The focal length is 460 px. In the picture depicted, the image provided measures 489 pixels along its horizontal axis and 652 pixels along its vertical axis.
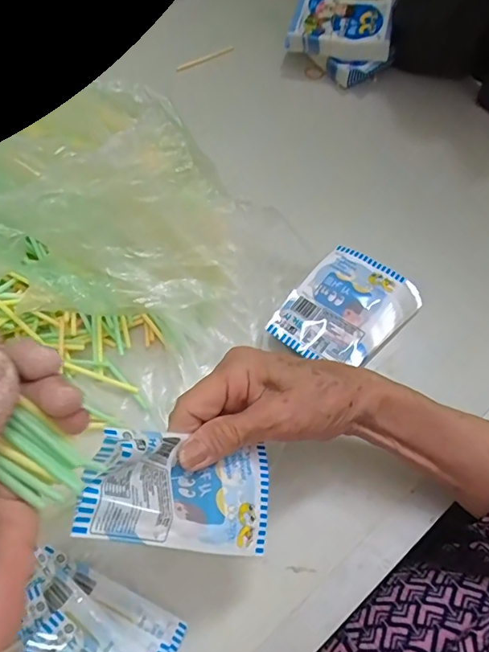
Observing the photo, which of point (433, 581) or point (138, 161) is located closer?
point (138, 161)

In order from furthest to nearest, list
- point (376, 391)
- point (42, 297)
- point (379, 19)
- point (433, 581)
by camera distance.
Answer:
point (379, 19), point (433, 581), point (42, 297), point (376, 391)

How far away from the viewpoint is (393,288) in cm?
37.1

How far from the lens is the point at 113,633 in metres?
0.278

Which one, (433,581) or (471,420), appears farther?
(433,581)

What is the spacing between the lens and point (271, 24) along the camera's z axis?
2.272 ft

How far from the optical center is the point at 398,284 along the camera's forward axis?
0.370 meters

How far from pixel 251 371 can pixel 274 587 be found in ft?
0.508

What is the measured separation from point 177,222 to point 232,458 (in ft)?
0.568

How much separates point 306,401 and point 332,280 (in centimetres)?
14.6

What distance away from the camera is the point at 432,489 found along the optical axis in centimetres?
32.0

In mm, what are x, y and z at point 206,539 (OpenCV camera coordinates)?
(-19, 105, 228)

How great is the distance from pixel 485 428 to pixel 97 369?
279 millimetres

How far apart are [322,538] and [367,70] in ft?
1.500

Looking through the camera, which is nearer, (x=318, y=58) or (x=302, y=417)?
(x=302, y=417)

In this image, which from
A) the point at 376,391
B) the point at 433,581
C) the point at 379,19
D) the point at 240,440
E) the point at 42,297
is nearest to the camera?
the point at 240,440

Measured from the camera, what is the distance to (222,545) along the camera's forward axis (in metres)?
0.232

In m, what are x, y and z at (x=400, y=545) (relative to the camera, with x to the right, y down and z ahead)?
(0.106, 0.149, 0.310)

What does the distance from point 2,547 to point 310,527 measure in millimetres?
200

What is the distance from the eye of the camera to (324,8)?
497 mm

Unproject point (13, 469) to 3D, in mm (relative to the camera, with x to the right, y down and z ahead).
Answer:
(-96, 60, 197)

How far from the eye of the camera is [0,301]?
0.350m

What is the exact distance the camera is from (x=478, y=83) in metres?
0.491
